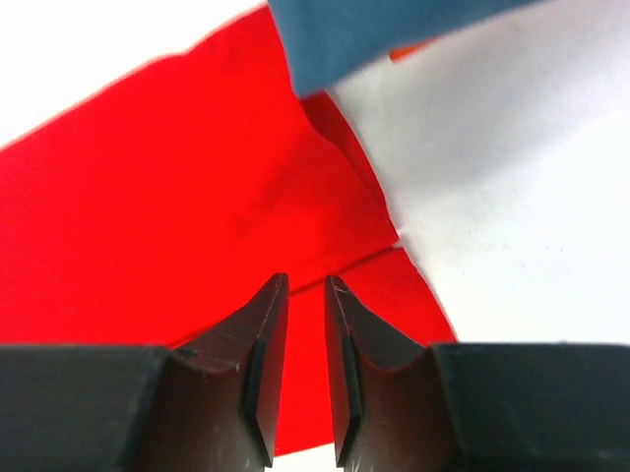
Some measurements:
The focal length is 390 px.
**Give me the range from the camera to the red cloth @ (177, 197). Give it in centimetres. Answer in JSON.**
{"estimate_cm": 19}

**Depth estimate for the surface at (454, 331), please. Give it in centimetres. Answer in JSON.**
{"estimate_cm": 21}

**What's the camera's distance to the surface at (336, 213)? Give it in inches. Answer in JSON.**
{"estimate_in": 7}

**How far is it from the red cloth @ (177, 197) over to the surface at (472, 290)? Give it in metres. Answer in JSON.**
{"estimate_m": 0.16}

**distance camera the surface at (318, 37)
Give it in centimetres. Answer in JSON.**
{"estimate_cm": 11}

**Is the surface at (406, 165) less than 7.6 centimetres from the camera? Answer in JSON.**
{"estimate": false}

